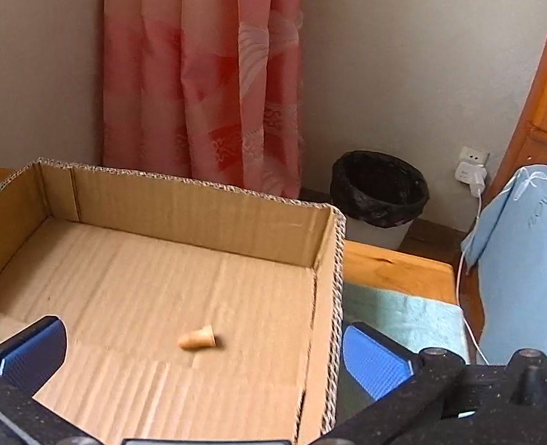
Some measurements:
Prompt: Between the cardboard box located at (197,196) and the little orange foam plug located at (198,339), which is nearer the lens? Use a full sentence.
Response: Between the little orange foam plug located at (198,339) and the cardboard box located at (197,196), the one that comes first in depth is the little orange foam plug.

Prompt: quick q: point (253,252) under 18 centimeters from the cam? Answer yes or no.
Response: No

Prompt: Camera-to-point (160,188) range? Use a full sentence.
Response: The camera is separated from point (160,188) by 32.4 centimeters.

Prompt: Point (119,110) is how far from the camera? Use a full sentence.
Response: Seen from the camera, point (119,110) lies at a depth of 75.0 centimeters.

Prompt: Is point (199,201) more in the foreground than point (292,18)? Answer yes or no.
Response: Yes

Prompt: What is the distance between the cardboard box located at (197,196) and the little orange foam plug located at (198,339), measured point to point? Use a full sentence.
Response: The actual distance between the cardboard box located at (197,196) and the little orange foam plug located at (198,339) is close to 10.9 centimeters.

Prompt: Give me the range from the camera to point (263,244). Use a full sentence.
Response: The depth of point (263,244) is 34.7 centimeters.

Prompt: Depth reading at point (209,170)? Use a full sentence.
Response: Point (209,170) appears at a camera distance of 80.8 centimeters.

